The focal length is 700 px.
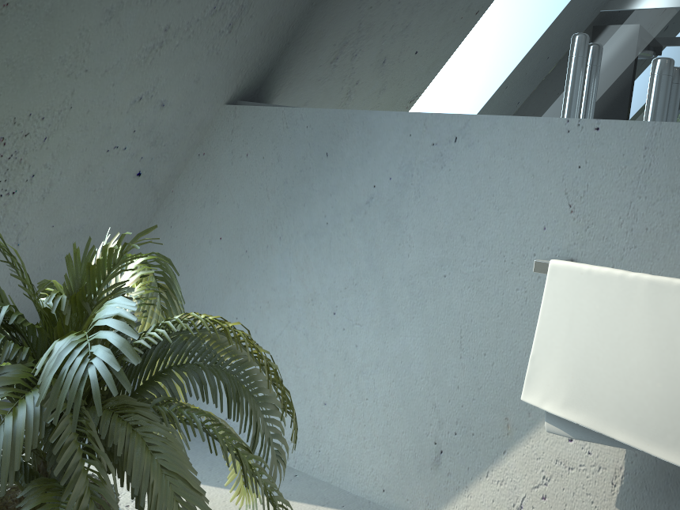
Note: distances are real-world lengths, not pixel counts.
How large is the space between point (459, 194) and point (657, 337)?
69 centimetres

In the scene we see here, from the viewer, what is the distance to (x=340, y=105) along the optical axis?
94.3 inches

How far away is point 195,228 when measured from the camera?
2657 mm

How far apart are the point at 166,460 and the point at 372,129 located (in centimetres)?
127

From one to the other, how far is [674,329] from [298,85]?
1.51 m

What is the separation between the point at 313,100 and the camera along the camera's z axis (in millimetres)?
2460

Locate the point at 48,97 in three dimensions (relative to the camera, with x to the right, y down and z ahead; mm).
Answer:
(-856, -462, 2036)

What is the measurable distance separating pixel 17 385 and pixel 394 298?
44.3 inches

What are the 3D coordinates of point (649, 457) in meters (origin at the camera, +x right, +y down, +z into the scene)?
(0.77, 0.50, 1.76)

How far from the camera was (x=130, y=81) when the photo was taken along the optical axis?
2182 mm

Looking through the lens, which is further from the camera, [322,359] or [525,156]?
[322,359]

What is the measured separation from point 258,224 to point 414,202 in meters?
0.63

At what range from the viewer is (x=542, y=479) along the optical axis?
1.92 metres

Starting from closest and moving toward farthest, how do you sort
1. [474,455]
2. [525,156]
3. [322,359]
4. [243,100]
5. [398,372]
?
[525,156]
[474,455]
[398,372]
[322,359]
[243,100]

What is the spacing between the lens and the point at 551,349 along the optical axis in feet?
5.51

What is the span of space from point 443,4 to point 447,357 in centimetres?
108

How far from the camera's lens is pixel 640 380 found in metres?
1.57

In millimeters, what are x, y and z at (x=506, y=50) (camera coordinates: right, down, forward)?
(486, -599, 2047)

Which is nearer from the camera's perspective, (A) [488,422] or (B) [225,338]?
(B) [225,338]

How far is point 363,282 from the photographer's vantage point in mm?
2227

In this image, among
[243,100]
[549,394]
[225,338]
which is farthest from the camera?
[243,100]

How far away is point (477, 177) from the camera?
199 centimetres

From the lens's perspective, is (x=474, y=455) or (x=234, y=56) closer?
(x=474, y=455)
